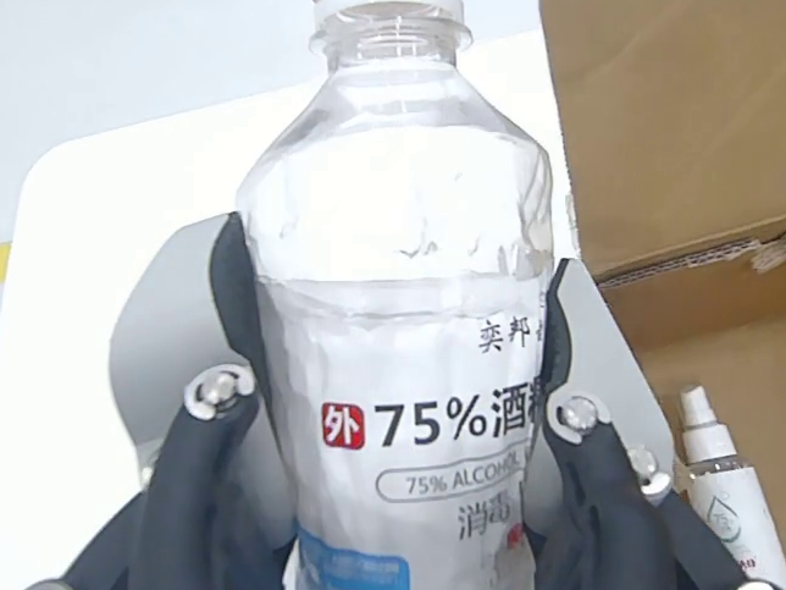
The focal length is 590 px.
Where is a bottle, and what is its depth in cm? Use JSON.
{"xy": [398, 216], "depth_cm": 9.6}
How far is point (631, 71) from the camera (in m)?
0.222
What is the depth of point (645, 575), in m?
0.070
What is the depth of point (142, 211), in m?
0.516
